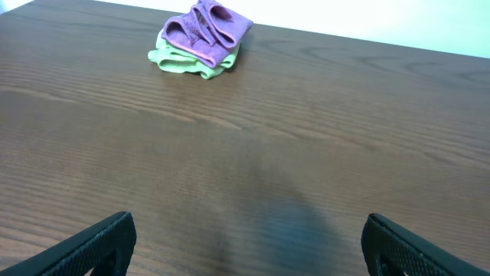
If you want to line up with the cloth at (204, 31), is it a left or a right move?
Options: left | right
left
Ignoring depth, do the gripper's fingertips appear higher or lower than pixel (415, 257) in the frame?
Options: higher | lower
higher
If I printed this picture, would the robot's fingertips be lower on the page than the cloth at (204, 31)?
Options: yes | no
yes
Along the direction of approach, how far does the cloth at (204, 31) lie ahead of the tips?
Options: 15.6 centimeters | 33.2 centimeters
33.2 centimeters
